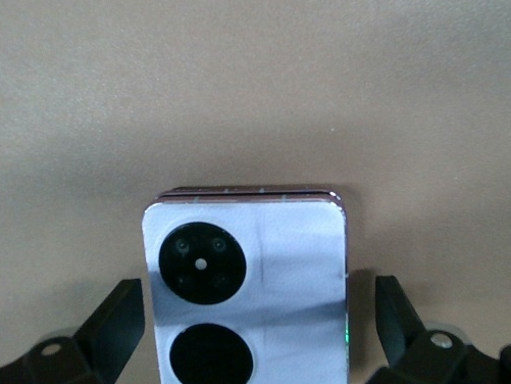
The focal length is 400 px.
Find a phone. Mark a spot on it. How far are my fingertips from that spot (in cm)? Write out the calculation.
Where the fingertips would meet: at (260, 284), depth ≈ 16.4 cm
Phone: at (246, 260), depth ≈ 13.6 cm
Ahead = object depth - fingertip depth = 13.6 - 16.4 = -2.8 cm
Right of the fingertips ≈ -0.3 cm
Down from the fingertips ≈ -1.8 cm
Straight-line distance = √(ahead² + right² + down²) = √((-2.8)² + (-0.3)² + (-1.8)²) = 3.3 cm
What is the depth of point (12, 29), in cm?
14.9
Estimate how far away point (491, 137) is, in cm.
14.1
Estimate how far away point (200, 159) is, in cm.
15.0
